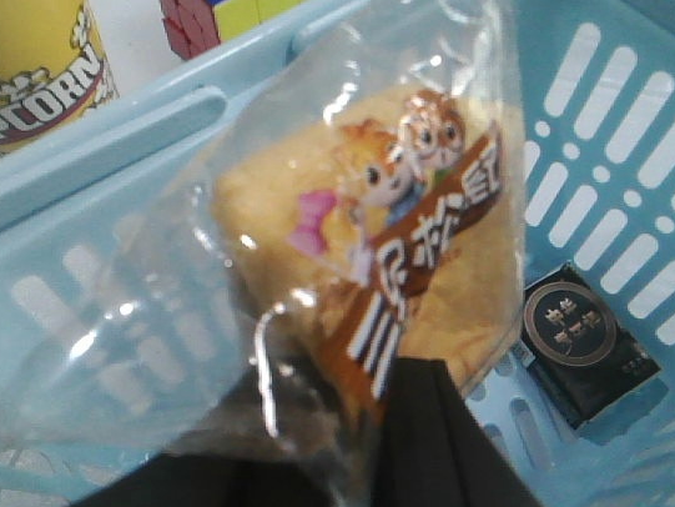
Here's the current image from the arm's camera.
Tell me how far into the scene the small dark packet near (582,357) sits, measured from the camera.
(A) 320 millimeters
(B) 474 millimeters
(A) 320 millimeters
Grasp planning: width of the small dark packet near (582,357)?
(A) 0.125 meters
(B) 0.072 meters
(B) 0.072 meters
